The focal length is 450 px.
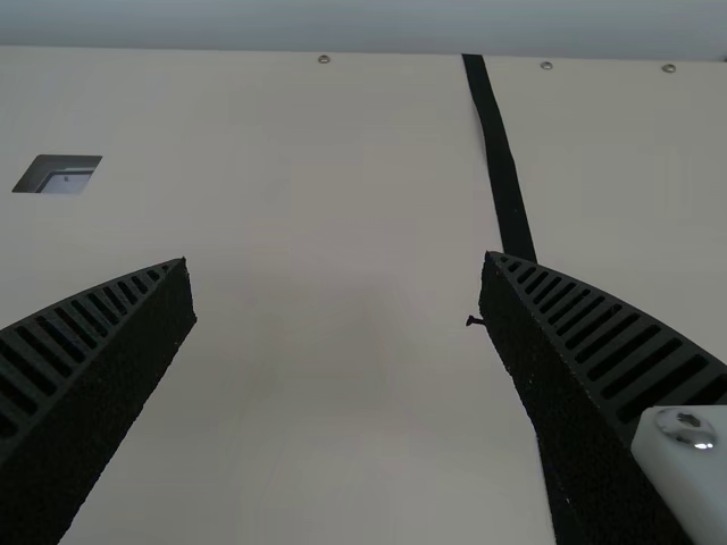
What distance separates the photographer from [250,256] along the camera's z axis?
1.127 feet

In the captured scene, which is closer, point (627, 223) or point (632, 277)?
point (632, 277)

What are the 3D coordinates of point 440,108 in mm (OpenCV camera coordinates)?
(78, -168, 457)

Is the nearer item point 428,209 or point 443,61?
point 428,209

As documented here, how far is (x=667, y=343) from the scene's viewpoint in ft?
0.246

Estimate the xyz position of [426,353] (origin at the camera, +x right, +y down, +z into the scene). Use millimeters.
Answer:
(41, 54, 294)

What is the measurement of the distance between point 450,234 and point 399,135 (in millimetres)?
131

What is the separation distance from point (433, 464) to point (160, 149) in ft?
1.193

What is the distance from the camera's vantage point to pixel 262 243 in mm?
351

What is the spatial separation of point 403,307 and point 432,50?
394mm

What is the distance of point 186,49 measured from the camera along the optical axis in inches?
22.40

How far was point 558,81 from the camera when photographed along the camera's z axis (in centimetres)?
48.9

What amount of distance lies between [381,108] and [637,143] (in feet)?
0.827

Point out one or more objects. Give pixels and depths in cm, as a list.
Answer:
- square-cornered cutout [56,173]: 40.1 cm
- table [319,216]: 36.8 cm

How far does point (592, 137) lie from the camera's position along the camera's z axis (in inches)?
16.92

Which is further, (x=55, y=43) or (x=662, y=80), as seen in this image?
(x=55, y=43)

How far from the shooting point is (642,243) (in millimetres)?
351

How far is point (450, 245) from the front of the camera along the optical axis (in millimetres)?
349
